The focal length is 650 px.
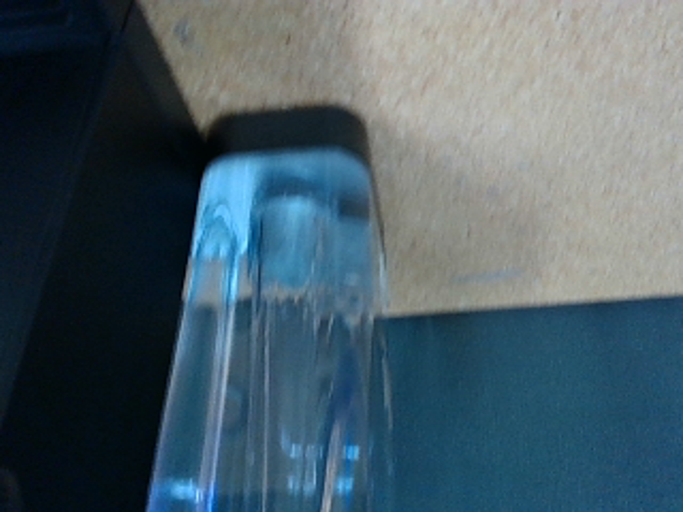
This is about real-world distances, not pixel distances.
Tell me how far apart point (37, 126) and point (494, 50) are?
17.9 cm

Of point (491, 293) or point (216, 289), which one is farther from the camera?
point (491, 293)

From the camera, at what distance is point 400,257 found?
0.406 metres

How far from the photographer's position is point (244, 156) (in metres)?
0.290

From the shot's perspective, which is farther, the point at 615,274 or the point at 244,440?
the point at 615,274

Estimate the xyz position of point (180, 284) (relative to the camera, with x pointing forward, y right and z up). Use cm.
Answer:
(26.9, -7.1, -1.2)

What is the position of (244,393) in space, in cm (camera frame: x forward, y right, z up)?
(24.2, -4.0, -5.1)

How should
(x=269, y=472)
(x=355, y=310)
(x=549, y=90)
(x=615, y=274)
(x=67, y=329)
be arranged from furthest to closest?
(x=615, y=274) > (x=549, y=90) > (x=355, y=310) > (x=269, y=472) > (x=67, y=329)

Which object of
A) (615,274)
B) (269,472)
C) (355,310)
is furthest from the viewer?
(615,274)

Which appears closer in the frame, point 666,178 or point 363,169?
point 363,169

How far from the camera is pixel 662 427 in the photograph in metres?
0.404

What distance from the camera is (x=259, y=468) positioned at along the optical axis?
0.752ft

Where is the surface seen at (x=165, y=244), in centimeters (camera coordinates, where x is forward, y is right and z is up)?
(25.9, -7.4, 0.4)

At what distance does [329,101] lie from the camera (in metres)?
0.298

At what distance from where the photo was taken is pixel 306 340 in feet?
0.842

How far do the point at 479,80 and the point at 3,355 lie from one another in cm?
21.5

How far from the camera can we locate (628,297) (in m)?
0.448

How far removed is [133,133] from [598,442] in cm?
32.7

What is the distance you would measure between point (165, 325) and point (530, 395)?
265 millimetres

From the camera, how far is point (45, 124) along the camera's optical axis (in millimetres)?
215

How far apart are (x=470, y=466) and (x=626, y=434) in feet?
0.320

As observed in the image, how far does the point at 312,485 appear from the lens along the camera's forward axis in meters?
0.228
